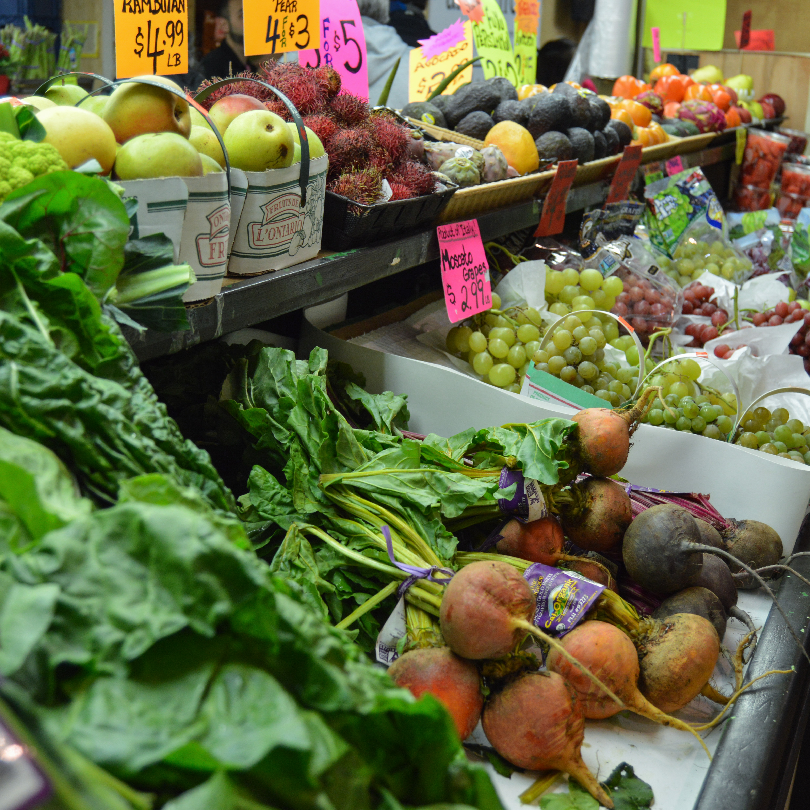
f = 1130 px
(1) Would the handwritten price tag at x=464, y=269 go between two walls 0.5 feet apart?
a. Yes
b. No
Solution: a
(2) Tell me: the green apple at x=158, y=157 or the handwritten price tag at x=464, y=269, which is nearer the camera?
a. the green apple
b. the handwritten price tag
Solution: a
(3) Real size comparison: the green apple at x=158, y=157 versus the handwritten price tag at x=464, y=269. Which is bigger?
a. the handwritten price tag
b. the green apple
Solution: a
